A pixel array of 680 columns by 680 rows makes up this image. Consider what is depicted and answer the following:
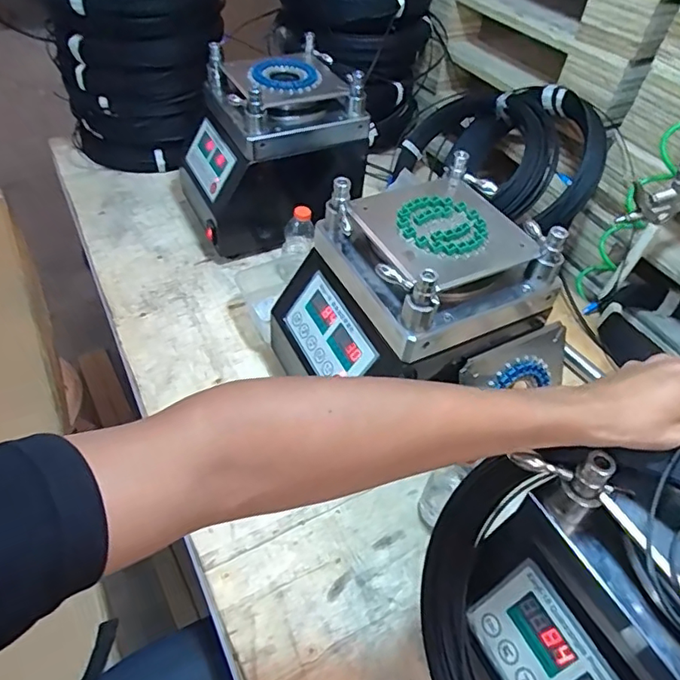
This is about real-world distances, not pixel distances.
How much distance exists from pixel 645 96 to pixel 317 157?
0.54m

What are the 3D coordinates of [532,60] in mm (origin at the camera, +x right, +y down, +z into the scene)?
(436, -638, 1175)

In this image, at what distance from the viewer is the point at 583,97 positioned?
94.2 centimetres

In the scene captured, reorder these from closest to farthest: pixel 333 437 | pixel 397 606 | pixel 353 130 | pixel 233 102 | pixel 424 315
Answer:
pixel 333 437, pixel 424 315, pixel 397 606, pixel 233 102, pixel 353 130

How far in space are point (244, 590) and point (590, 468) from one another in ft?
1.29

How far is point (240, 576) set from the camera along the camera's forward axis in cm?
60.6

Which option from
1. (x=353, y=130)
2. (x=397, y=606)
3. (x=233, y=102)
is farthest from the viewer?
(x=353, y=130)

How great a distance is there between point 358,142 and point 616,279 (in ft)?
1.63

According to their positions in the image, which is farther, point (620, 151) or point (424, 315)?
point (620, 151)

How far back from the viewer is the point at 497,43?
1208mm

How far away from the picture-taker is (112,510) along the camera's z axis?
24.3 centimetres

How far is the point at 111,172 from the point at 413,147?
0.63 m

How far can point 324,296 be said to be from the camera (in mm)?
665

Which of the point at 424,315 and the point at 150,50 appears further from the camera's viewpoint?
the point at 150,50

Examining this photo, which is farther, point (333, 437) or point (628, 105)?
point (628, 105)

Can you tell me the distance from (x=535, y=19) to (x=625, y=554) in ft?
3.14

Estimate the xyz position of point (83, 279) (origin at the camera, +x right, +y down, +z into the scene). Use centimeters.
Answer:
(-85.2, -20.4, 175.7)

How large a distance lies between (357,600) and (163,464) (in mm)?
415

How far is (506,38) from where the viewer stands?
1.18 metres

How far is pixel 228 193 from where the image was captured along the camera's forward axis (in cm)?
86.4

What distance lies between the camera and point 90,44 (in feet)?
2.82

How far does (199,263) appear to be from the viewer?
3.035ft

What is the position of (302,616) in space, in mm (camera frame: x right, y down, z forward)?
(-40, 290, 585)
